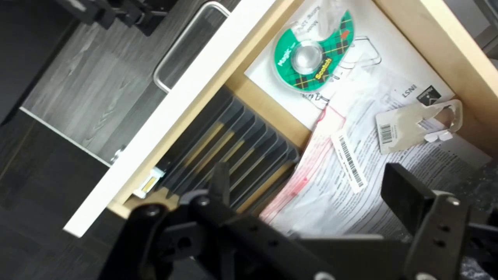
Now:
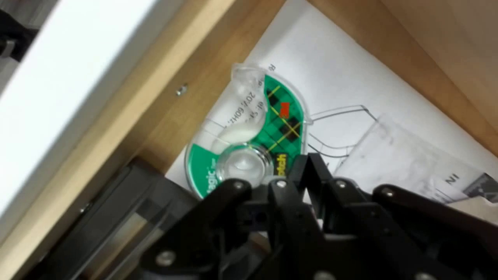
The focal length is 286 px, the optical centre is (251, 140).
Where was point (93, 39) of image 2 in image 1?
[251, 10]
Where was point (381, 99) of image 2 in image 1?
[362, 44]
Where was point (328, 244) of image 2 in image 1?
on the gripper
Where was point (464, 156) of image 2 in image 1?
[410, 78]
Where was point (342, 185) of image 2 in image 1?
on the gripper
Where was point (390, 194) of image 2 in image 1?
on the gripper
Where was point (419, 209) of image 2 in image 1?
on the gripper
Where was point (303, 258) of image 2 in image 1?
on the gripper
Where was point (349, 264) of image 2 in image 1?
on the gripper
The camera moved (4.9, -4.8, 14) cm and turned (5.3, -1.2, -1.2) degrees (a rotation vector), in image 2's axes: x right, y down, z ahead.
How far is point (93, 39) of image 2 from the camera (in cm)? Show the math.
In image 1: (251, 10)
Lens distortion: small
Without the rotation = (251, 10) rotated by (-5.3, 1.2, 1.2) degrees = (259, 41)
Shift in x = 259 - 93 = 166 px
Pixels from centre = 259 - 251 = 8 px
Depth = (focal length * move right - pixels from centre * move ahead) / shift = (286 * 4.9 - 8 * 14) / 166 = (1401.4 - 112) / 166 = 1289.4 / 166 = 7.8 cm
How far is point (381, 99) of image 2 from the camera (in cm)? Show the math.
In image 1: (362, 44)
Lens distortion: small
Without the rotation = (362, 44) rotated by (-5.3, 1.2, 1.2) degrees = (368, 74)
Shift in y = 74 - 99 = -25 px
Pixels from centre = 74 - 140 = -66 px
Depth = (focal length * move down - pixels from centre * move ahead) / shift = (286 * (-4.8) - (-66) * 14) / (-25) = (-1372.8 - (-924)) / (-25) = -448.8 / (-25) = 18.0 cm
